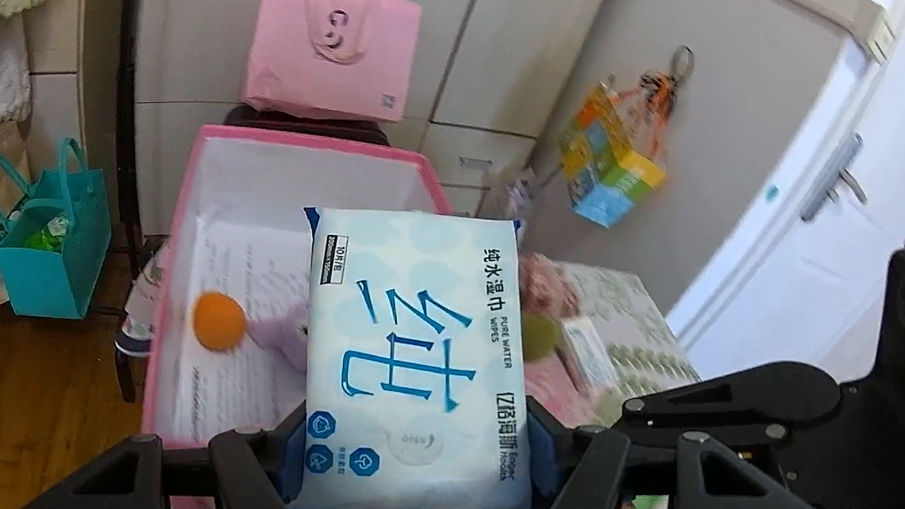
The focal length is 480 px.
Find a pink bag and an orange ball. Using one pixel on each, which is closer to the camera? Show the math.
Pink bag: at (333, 50), depth ≈ 81.7 cm
Orange ball: at (218, 318), depth ≈ 32.6 cm
Comparison: 32.6 < 81.7
Closer to the camera: orange ball
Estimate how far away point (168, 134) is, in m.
0.933
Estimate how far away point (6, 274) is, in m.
0.679
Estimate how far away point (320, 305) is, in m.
0.142
